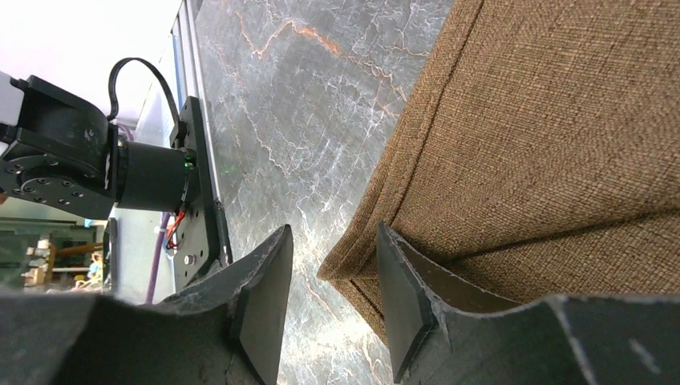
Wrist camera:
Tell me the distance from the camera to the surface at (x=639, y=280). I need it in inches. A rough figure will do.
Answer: 3 inches
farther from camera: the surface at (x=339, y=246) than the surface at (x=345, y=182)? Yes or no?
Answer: no
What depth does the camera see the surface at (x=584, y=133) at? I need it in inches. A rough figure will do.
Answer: 4 inches
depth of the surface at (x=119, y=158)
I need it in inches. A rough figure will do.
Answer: 12 inches
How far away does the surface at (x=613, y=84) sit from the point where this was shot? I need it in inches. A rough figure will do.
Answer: 4 inches
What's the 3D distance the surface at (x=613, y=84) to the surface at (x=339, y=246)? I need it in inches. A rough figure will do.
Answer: 4 inches
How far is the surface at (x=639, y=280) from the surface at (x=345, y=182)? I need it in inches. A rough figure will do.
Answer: 5 inches
